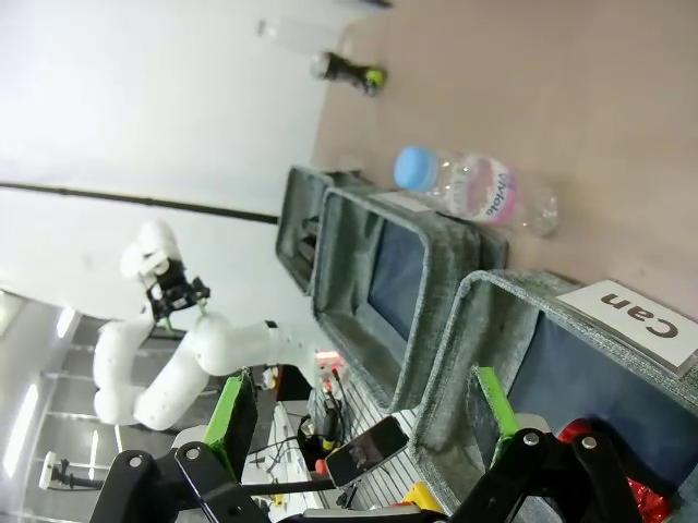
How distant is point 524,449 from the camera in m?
0.089

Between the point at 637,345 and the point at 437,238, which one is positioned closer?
the point at 637,345

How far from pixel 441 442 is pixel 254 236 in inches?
52.35

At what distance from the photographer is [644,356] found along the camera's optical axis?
18.2cm

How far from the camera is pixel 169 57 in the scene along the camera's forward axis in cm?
114.7

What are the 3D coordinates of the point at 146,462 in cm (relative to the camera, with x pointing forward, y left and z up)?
(8.7, 5.4, -5.1)

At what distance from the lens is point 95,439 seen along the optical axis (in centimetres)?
292.9

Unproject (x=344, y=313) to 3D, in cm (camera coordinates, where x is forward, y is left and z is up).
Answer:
(67.9, 1.0, -7.6)

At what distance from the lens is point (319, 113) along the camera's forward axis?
55.30 inches

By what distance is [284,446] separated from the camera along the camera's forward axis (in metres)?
1.173

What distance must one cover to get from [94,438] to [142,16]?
3536 millimetres

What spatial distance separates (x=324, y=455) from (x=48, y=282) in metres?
1.487

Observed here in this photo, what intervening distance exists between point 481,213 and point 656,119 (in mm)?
179

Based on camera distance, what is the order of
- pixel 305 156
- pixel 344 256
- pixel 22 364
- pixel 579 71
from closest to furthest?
pixel 579 71 < pixel 344 256 < pixel 305 156 < pixel 22 364

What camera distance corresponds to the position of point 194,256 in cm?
158.0

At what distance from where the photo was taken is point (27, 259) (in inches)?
53.90

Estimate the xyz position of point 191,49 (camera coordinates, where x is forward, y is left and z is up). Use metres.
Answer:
(1.162, 0.555, 0.771)

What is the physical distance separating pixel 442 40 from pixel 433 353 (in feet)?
1.504

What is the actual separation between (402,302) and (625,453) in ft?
1.257

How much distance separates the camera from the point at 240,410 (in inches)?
4.81

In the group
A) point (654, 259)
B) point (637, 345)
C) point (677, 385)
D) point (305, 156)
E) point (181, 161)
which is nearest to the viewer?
point (677, 385)

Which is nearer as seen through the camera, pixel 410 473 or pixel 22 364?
pixel 410 473

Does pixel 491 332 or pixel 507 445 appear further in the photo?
pixel 491 332
